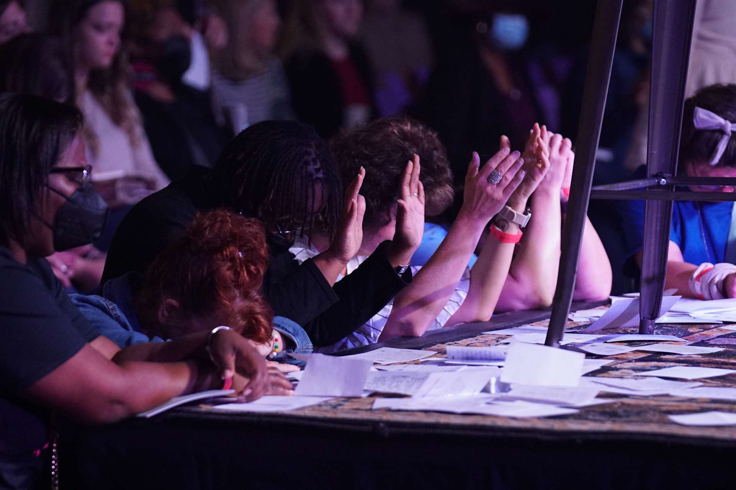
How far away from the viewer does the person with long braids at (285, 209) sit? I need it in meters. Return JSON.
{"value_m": 2.629}
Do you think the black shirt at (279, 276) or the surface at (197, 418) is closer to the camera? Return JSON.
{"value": "surface at (197, 418)"}
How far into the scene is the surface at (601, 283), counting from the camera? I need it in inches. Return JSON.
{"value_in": 127.2}
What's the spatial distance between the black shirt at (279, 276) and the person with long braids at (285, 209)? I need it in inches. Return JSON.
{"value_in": 7.0}
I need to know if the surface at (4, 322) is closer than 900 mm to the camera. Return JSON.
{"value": false}
